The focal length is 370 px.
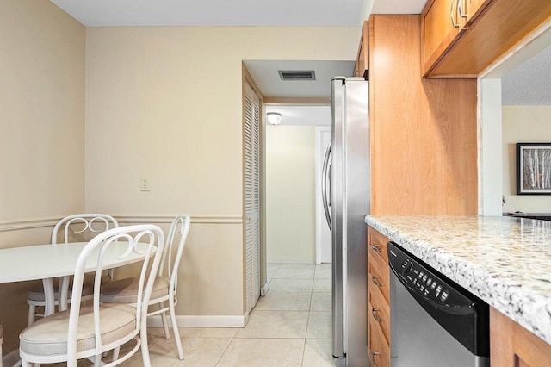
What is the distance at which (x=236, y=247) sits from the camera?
2914mm

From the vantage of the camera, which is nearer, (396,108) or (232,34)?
(396,108)

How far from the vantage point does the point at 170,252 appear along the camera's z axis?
256cm

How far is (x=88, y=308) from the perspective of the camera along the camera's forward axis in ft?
5.87

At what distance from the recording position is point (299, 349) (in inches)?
99.2

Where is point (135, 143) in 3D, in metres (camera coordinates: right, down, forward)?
(-1.11, -0.32, 2.96)

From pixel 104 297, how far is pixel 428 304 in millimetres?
1884

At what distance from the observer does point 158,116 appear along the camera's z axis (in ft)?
9.70

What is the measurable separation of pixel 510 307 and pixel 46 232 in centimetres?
278

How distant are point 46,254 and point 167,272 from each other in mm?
1065

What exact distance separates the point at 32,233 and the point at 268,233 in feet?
12.3

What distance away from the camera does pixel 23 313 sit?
2346mm

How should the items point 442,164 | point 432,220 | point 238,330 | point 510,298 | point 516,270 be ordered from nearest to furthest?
point 510,298 → point 516,270 → point 432,220 → point 442,164 → point 238,330

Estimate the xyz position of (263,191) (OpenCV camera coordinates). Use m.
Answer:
(-0.13, 0.09, 3.93)

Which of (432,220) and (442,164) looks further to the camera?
(442,164)

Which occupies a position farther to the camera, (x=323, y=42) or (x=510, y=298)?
(x=323, y=42)

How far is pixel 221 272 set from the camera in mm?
2924

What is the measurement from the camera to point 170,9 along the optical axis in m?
2.68

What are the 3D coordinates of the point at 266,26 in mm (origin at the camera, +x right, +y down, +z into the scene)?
(-71, -1231, 2930)

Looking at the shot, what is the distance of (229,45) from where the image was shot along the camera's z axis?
294cm

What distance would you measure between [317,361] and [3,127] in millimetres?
2358

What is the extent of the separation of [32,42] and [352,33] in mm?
2245

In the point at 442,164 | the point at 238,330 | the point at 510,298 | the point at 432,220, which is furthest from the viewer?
the point at 238,330
